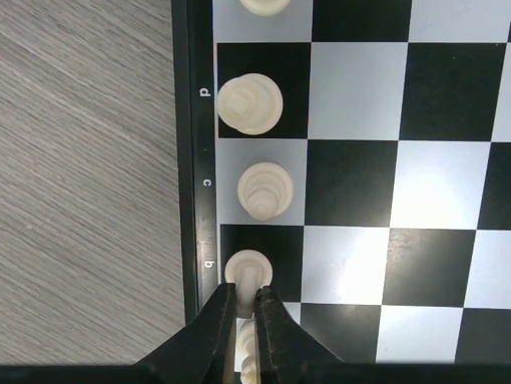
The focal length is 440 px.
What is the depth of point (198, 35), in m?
0.145
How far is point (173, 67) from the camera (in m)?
0.150
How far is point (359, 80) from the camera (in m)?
0.145
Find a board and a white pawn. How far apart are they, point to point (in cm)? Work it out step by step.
Board: at (474, 140), depth ≈ 14.9 cm
White pawn: at (249, 101), depth ≈ 13.5 cm
Gap across the image ≈ 7.8 cm
Depth gap = 14.9 - 13.5 = 1.4 cm
Total distance = √(gap across the image² + depth gap²) = √(7.8² + 1.4²) = 7.9 cm
